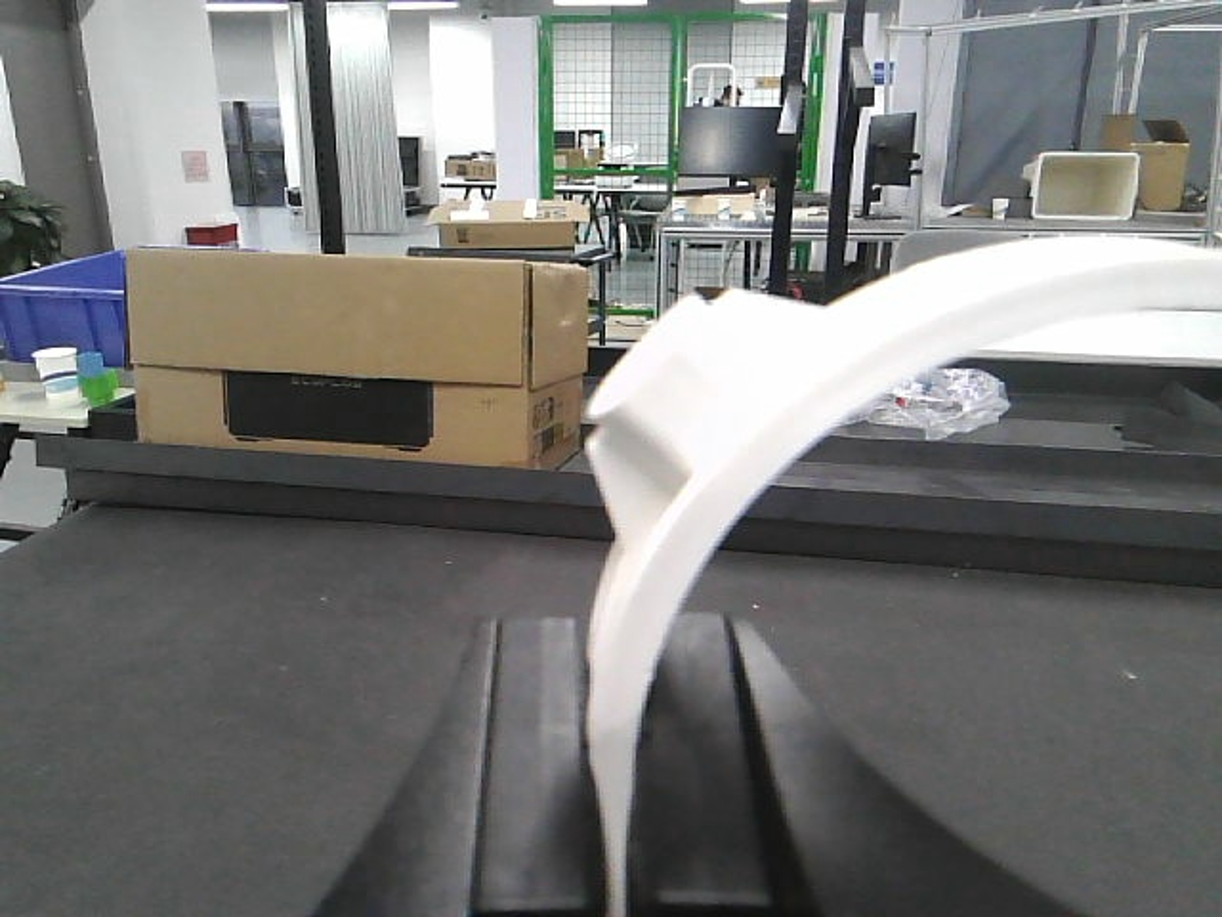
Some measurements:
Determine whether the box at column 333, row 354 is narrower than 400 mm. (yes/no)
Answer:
yes
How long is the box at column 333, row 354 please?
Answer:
around 521 mm
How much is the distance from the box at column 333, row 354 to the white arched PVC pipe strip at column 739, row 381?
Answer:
around 1026 mm
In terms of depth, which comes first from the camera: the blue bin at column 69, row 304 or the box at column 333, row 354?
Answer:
the box
